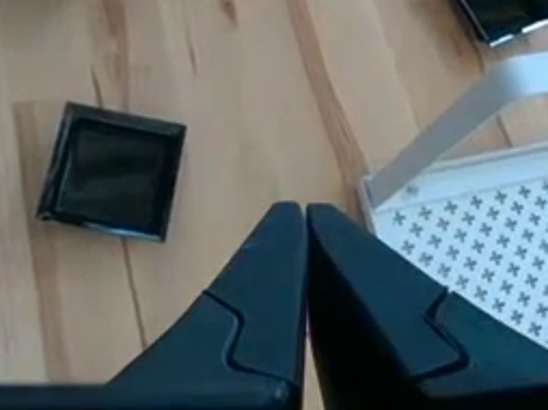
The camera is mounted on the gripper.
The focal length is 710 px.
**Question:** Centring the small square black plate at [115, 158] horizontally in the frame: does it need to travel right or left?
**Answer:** Right

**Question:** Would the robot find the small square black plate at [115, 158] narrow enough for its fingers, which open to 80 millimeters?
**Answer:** Yes

